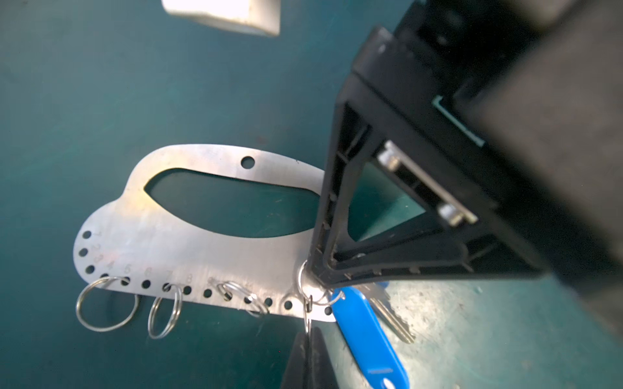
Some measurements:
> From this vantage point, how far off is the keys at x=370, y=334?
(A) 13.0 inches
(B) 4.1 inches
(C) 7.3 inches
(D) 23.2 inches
(B) 4.1 inches
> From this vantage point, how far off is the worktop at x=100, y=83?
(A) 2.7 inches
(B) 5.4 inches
(B) 5.4 inches
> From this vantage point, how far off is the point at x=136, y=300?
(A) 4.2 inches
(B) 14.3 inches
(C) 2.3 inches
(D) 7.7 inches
(A) 4.2 inches
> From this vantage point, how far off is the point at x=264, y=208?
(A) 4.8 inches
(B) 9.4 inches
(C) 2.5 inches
(A) 4.8 inches
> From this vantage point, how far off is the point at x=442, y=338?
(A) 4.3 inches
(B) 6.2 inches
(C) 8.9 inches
(A) 4.3 inches
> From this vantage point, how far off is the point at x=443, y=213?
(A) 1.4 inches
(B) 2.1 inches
(B) 2.1 inches
